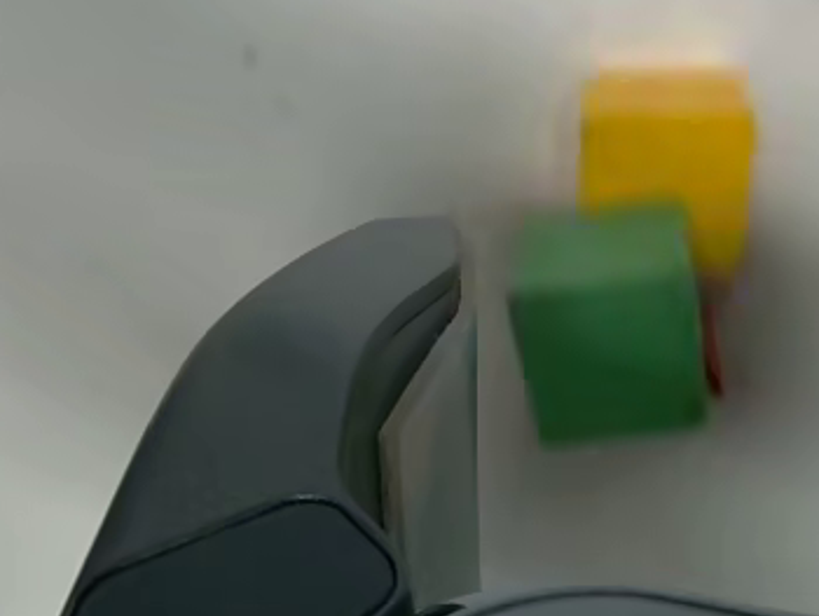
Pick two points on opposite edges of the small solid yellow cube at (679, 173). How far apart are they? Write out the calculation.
Real size ≈ 4.3 cm
Endpoints: (578, 169), (749, 176)
Size in the image = sqrt((749 - 578)^2 + (176 - 169)^2) = 171 px
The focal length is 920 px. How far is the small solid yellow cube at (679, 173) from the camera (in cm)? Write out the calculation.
Depth = focal length * real size / size in the image = 920 * 4.3 / 171 = 23.1 cm
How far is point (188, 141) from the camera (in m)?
0.270
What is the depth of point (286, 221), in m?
0.279
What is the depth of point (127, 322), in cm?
30.5
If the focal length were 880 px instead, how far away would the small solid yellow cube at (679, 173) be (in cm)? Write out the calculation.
Depth = focal length * real size / size in the image = 880 * 4.3 / 171 = 22.1 cm
